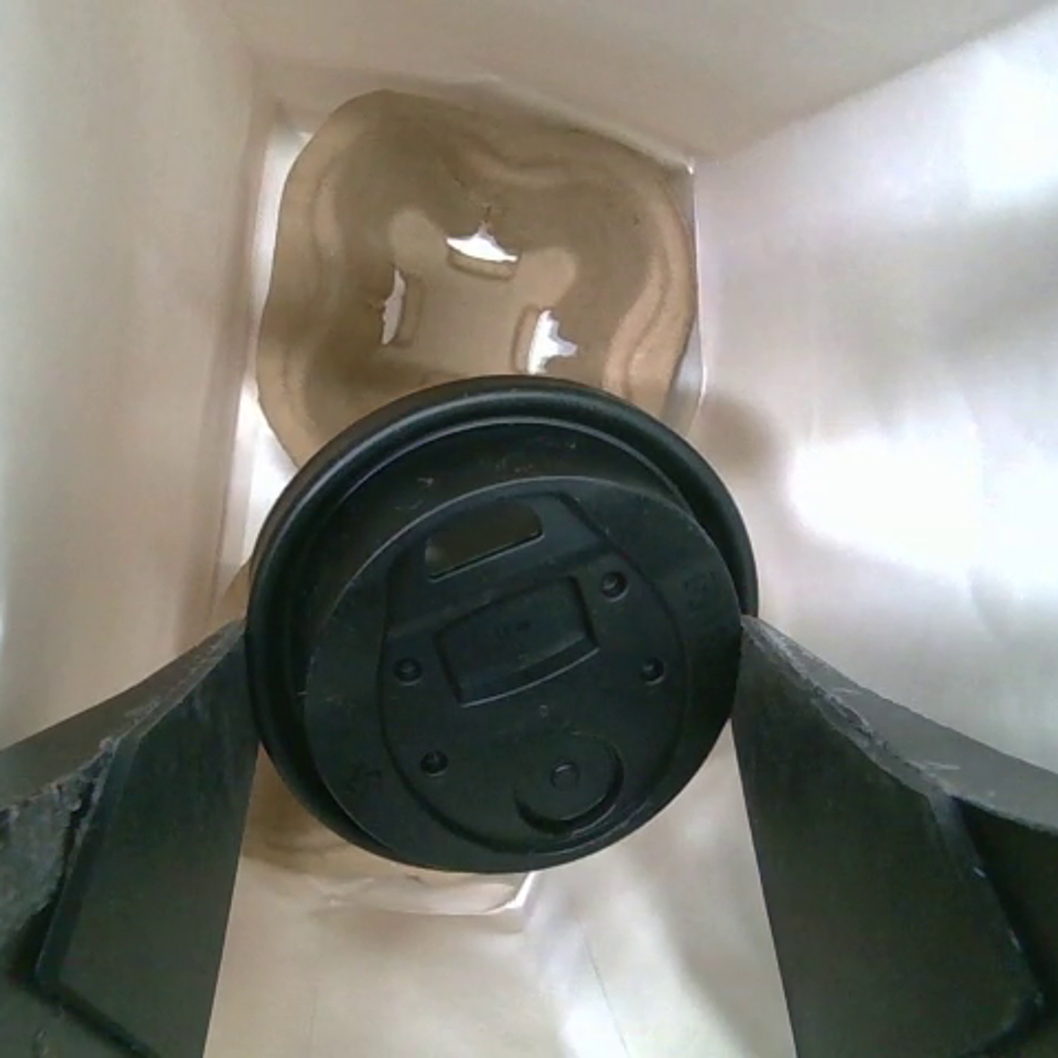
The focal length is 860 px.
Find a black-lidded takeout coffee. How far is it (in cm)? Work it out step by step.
Location: (503, 622)
Edge pixels: (501, 378), (501, 871)
Size in the image = 871 - 378 = 493 px
Physical size ~ 8.3 cm
Distance from the camera = focal length * physical size / size in the image = 860 * 8.3 / 493 = 14.5 cm
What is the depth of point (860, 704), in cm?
10.4
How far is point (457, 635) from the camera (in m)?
0.131
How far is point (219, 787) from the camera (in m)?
0.119
